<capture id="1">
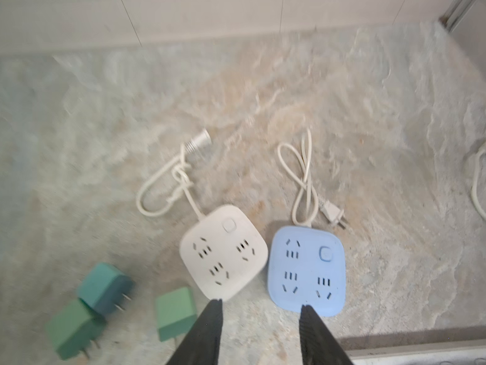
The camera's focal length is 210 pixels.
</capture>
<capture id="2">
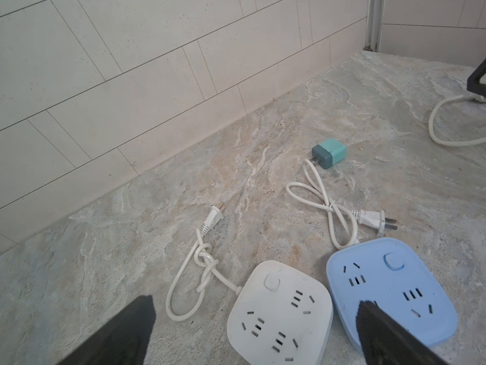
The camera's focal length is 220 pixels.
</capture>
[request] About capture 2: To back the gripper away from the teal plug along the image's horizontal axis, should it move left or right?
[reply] Left
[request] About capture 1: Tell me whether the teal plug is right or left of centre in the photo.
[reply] Left
